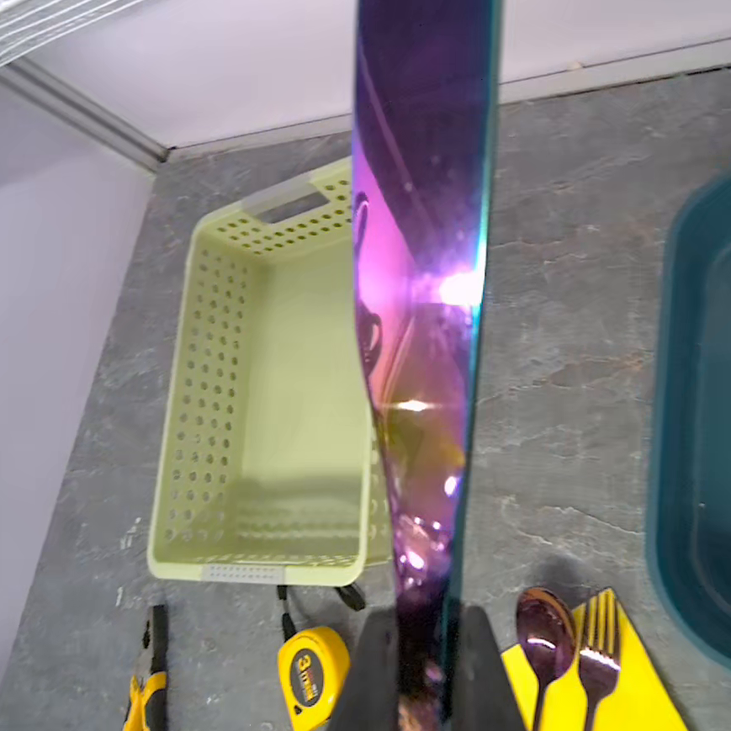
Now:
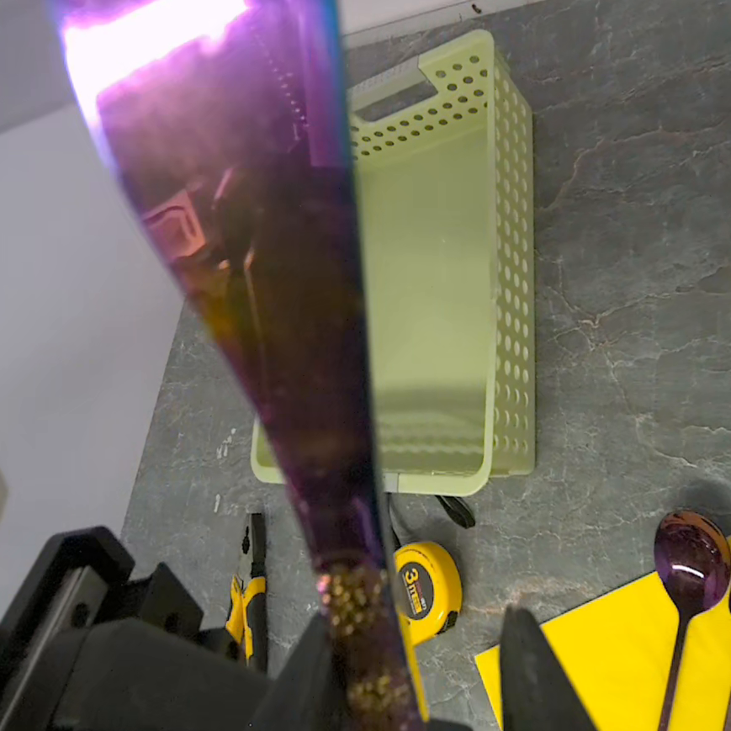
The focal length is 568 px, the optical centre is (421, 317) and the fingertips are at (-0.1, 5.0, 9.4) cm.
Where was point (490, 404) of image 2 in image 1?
[366, 494]
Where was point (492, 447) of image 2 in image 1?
[367, 537]
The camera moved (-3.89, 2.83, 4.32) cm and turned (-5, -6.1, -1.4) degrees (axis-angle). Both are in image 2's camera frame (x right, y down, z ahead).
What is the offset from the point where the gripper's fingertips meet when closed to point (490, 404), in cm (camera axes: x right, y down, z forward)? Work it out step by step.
Same point in image 1: (366, 494)
Lens distortion: small
Without the rotation = (366, 494) rotated by (5, 6.1, 1.4) degrees = (424, 440)
Shift in x = 424 - 490 = -66 px
Pixels from centre = 424 - 421 = 3 px
Depth = (focal length · move right - pixels from centre · move ahead) / shift = (568 · (-3.89) - 3 · 4.32) / (-66) = (-2209.52 - 12.96) / (-66) = -2222.48 / (-66) = 33.7 cm
Right of the camera ≈ 4.1 cm
Down from the camera ≈ 4.8 cm
Offset = (right, down, depth) - fingertips = (4.1, 4.8, 33.7) - (-0.1, 5.0, 9.4) = (4.2, -0.2, 24.3) cm
Between the fingers? no
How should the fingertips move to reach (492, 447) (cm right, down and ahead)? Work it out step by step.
Same point in image 1: (367, 537)
Lens distortion: small
Without the rotation = (367, 537) rotated by (5, 6.1, 1.4) degrees = (424, 480)
Shift in x = 424 - 492 = -68 px
Pixels from centre = 424 - 421 = 3 px
Depth = (focal length · move right - pixels from centre · move ahead) / shift = (568 · (-3.89) - 3 · 4.32) / (-68) = (-2209.52 - 12.96) / (-68) = -2222.48 / (-68) = 32.7 cm
Right of the camera ≈ 4.1 cm
Down from the camera ≈ 7.0 cm
Offset = (right, down, depth) - fingertips = (4.1, 7.0, 32.7) - (-0.1, 5.0, 9.4) = (4.2, 2.0, 23.3) cm
Between the fingers? no
